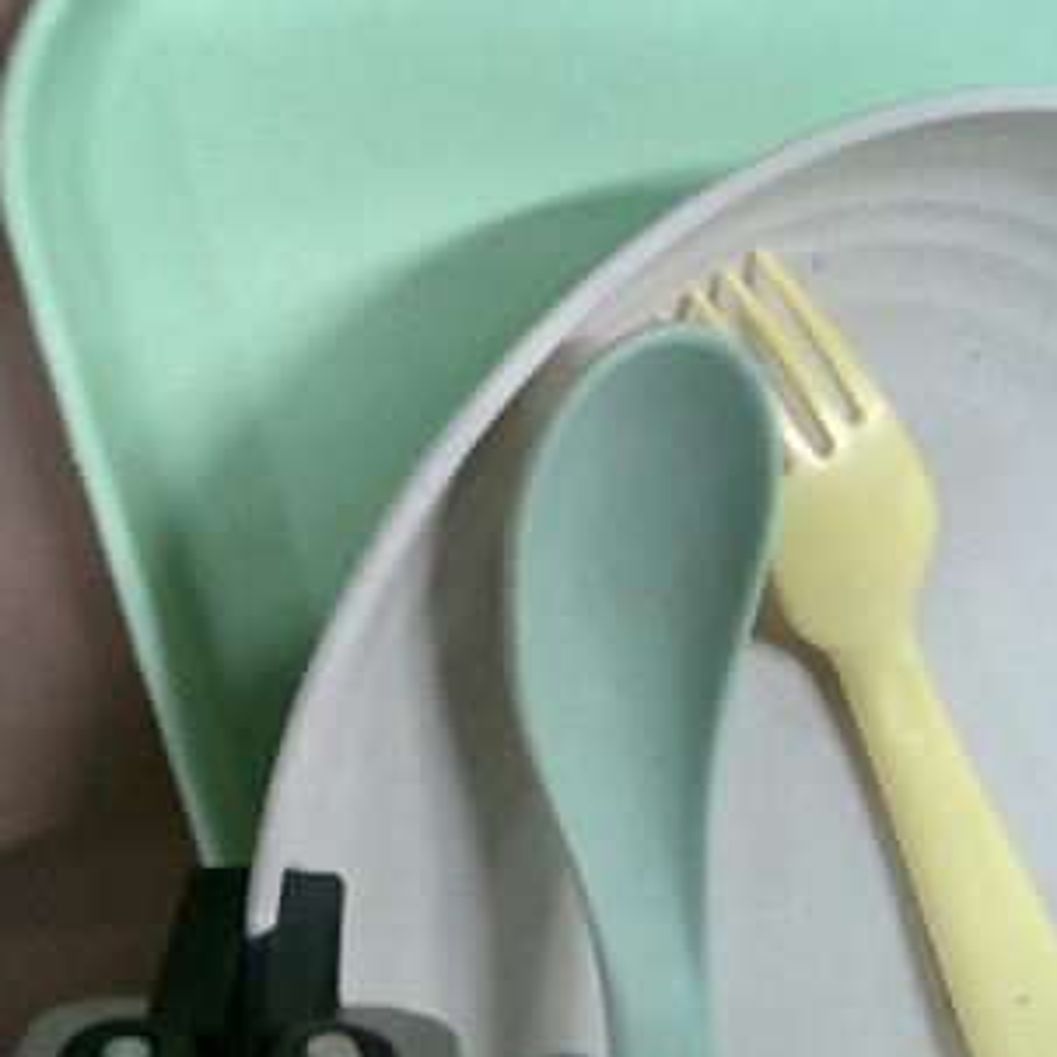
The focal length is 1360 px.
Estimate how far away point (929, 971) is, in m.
0.207
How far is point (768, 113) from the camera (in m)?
0.190
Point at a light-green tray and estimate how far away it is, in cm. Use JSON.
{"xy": [341, 99], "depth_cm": 17.1}
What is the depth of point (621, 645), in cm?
16.6
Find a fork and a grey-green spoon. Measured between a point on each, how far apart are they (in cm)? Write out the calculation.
Fork: pixel (852, 537), depth ≈ 17.9 cm
Grey-green spoon: pixel (652, 477), depth ≈ 16.1 cm
Gap across the image ≈ 3.2 cm
Depth gap = 17.9 - 16.1 = 1.8 cm
Total distance = sqrt(gap across the image^2 + depth gap^2) = sqrt(3.2^2 + 1.8^2) = 3.7 cm
